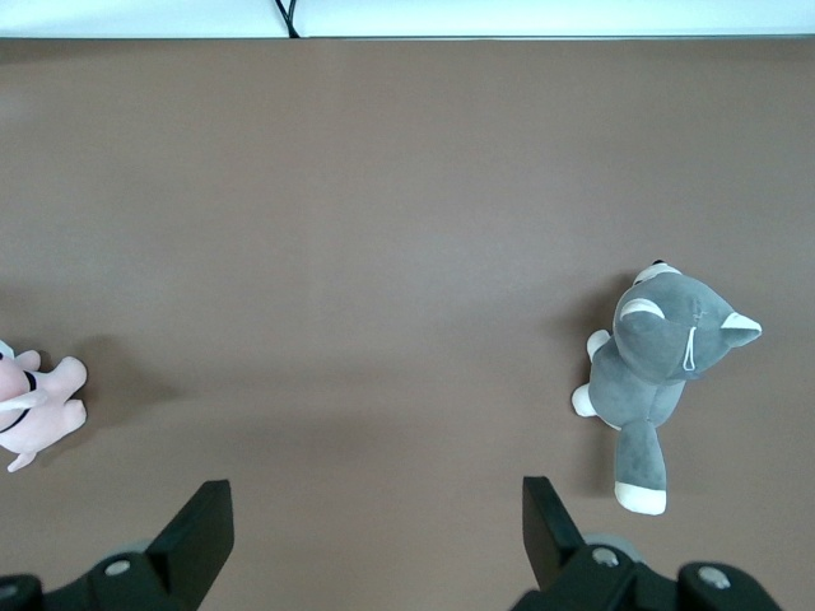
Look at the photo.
For the jaws to reach the plush at [675, 330], they need to travel 27.5 cm right, 0.0 cm up and 32.0 cm forward.
